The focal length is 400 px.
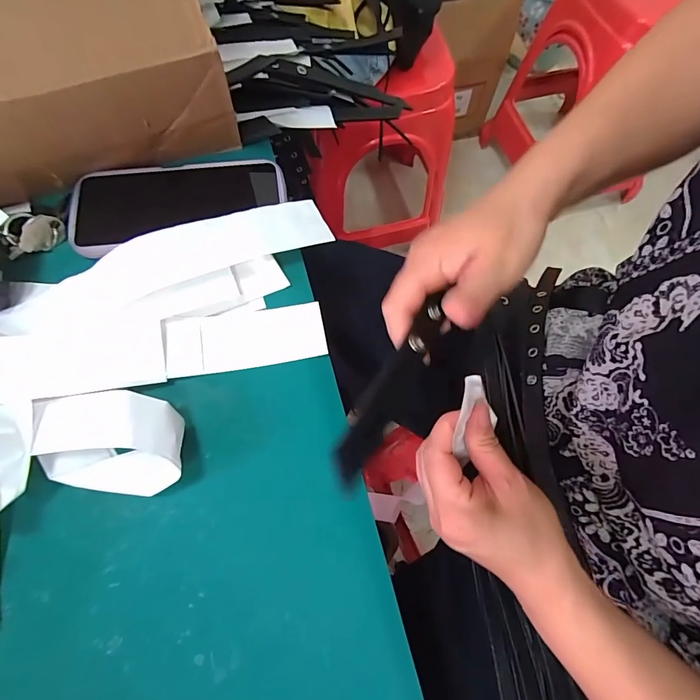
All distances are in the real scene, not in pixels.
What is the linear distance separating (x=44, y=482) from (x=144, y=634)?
115mm

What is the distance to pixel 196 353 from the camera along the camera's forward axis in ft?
0.96

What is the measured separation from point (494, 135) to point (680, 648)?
1.44m

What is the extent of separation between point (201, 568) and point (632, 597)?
0.30 meters

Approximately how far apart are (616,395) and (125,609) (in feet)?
1.04

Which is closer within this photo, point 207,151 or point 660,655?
point 660,655

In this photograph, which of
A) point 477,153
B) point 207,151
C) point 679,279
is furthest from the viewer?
point 477,153

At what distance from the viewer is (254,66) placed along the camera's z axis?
330 mm

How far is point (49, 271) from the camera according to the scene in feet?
1.05

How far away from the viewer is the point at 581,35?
3.183 ft

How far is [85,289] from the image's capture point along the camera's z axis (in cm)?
28.9

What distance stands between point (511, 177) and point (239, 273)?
0.20m

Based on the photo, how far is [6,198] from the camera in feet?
1.10

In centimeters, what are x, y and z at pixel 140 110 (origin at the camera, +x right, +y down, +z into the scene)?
(-15.6, -17.7, 29.8)

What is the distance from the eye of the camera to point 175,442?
0.25 m

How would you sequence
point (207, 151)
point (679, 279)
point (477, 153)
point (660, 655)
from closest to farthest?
point (679, 279) → point (660, 655) → point (207, 151) → point (477, 153)

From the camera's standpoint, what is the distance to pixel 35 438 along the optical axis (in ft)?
0.82

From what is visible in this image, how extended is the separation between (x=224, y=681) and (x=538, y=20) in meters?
1.93

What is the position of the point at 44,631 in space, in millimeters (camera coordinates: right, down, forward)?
(-178, 164, 235)

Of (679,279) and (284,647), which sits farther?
(284,647)

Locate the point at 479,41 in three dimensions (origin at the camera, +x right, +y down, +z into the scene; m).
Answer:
(0.352, -0.838, 1.090)

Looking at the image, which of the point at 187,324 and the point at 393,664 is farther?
the point at 187,324

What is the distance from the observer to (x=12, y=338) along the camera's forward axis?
0.876 feet
